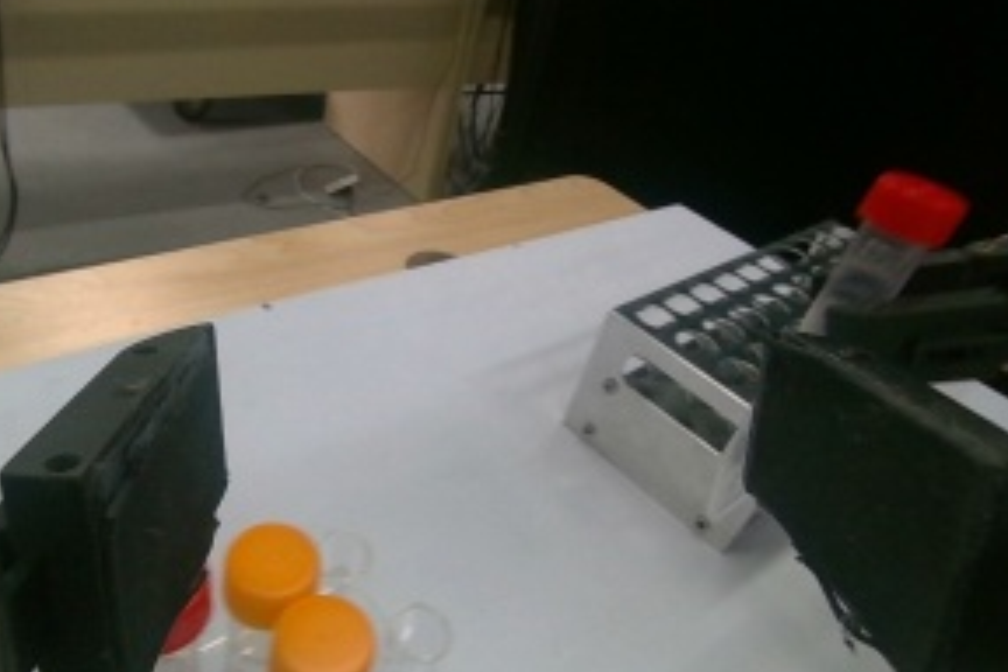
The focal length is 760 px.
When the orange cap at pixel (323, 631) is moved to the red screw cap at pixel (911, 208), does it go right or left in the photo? Right
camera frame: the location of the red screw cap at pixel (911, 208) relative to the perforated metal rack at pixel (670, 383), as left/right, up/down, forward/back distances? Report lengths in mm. Right by 1 mm, up by 47 mm and back by 172 mm
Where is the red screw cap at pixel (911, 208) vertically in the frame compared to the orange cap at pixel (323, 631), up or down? Up
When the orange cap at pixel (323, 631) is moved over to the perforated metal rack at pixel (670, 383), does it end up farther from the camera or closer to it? Farther
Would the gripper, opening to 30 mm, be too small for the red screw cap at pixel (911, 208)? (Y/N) N
